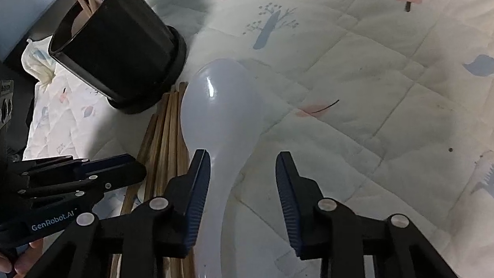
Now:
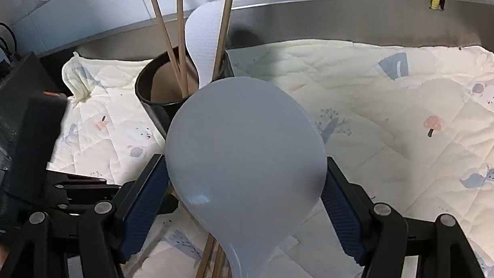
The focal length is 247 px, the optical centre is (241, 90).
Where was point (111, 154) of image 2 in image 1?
[71, 122]
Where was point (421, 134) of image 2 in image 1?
[395, 10]
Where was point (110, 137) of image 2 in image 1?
[69, 106]
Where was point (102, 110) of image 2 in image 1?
[64, 83]
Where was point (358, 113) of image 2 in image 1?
[305, 0]
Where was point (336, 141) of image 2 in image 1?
[278, 38]
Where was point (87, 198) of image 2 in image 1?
moved
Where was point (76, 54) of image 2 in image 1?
[29, 40]
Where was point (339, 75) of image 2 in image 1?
out of view
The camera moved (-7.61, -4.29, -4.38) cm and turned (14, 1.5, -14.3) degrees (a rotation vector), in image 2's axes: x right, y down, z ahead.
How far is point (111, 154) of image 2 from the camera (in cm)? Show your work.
Same point in image 1: (71, 122)
Lens distortion: too large to triangulate
Estimated depth ≈ 32.2 cm
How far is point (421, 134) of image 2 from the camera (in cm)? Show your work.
Same point in image 1: (395, 10)
Lens distortion: too large to triangulate
Estimated depth ≈ 23.3 cm
